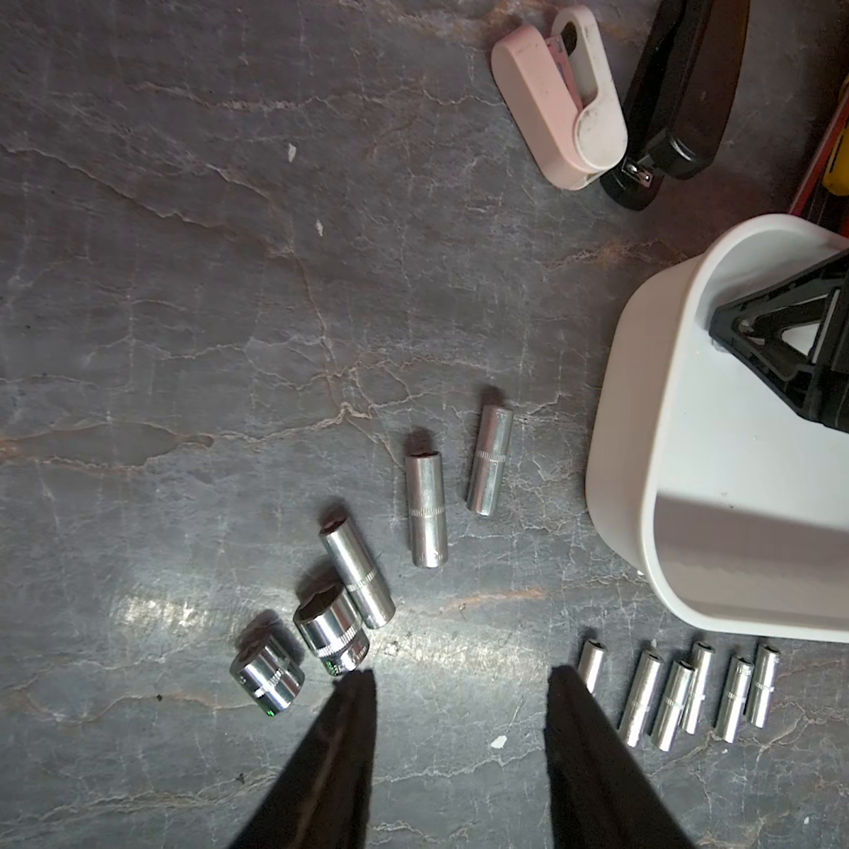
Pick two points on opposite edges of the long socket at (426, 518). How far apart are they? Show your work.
True span ≈ 5.0 cm
Edge pixels: (423, 453), (430, 567)
Span in the image = √((430 − 423)² + (567 − 453)²) = 114 px
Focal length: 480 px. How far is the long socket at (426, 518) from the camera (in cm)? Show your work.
Distance = focal length × true span ÷ span in the image = 480 × 5.0 ÷ 114 = 21.1 cm
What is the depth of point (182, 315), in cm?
19.1
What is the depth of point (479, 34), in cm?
21.6
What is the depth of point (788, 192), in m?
0.28
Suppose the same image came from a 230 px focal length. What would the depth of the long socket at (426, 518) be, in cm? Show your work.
Distance = focal length × true span ÷ span in the image = 230 × 5.0 ÷ 114 = 10.1 cm
